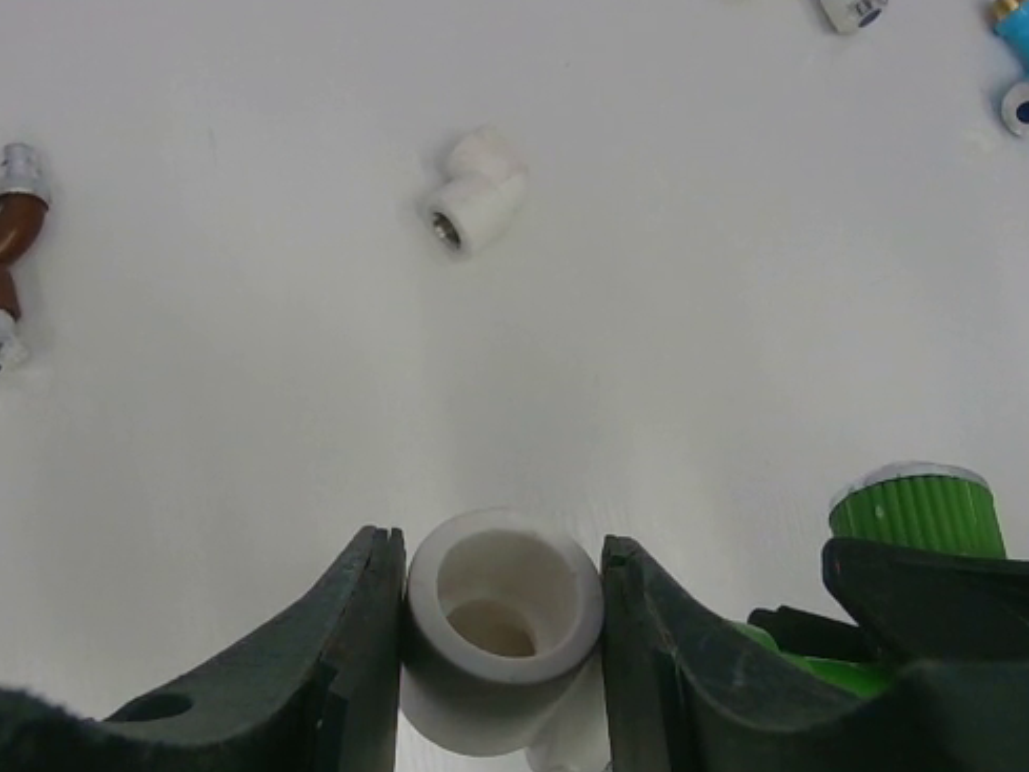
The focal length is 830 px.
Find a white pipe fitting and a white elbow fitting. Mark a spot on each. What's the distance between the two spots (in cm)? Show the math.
White pipe fitting: at (501, 680), depth ≈ 12.6 cm
White elbow fitting: at (476, 205), depth ≈ 40.9 cm
Gap in the image plane ≈ 15.9 cm
Depth gap = 40.9 - 12.6 = 28.3 cm
Total distance = √(gap in the image plane² + depth gap²) = √(15.9² + 28.3²) = 32.5 cm
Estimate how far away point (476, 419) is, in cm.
42.8
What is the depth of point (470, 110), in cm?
45.3
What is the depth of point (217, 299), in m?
0.40
